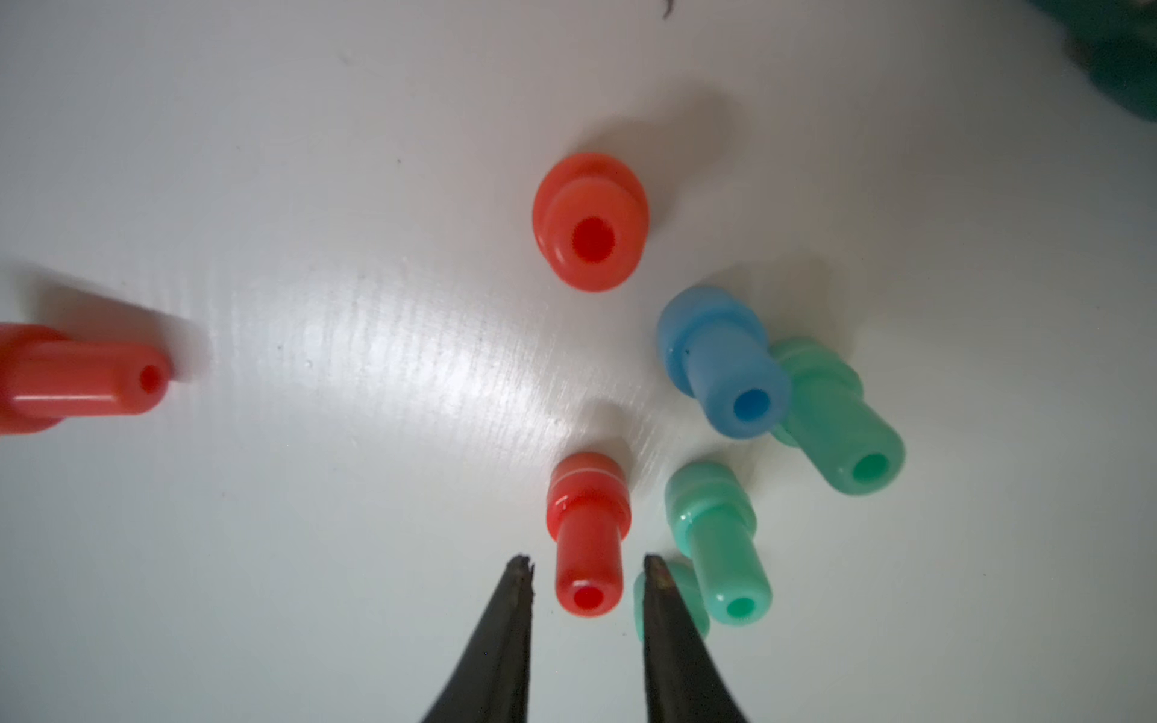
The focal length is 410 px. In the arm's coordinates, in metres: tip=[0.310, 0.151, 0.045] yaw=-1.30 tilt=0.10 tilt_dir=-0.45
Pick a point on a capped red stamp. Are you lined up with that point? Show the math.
Capped red stamp: at (589, 532)
Spot straight below the gripper: (589, 578)
Error right in the image ~ 0.001 m
Error up in the image ~ 0.004 m
Image right, in the arm's axes = (cos(yaw), sin(yaw)) = (cos(-1.30), sin(-1.30)) = (0.267, -0.964)
Image up, in the arm's axes = (-sin(yaw), cos(yaw)) = (0.964, 0.267)
Move = error right * image right + error up * image up = 0.001 * (0.267, -0.964) + 0.004 * (0.964, 0.267) = (0.004, 0.000) m
Goal = tip + move = (0.310, 0.151) + (0.004, 0.000) = (0.314, 0.151) m
Distance to move = sqrt(0.004**2 + 0.000**2) = 0.004 m
Lined up (within 0.02 m)? 0.004 < 0.02, so yes
